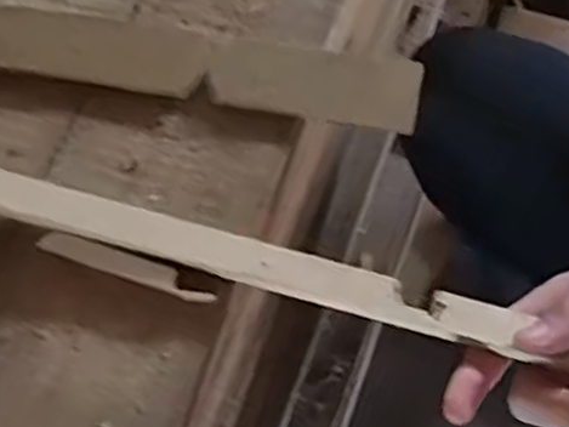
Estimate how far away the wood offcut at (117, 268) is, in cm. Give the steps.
Opposite edges: (41, 236), (218, 298)
Actual span ≈ 8.3 cm
Apparent span = sqrt((218 - 41)^2 + (298 - 236)^2) = 188 px
Focal length ≈ 760 px
Distance = focal length * actual span / apparent span = 760 * 8.3 / 188 = 33.6 cm
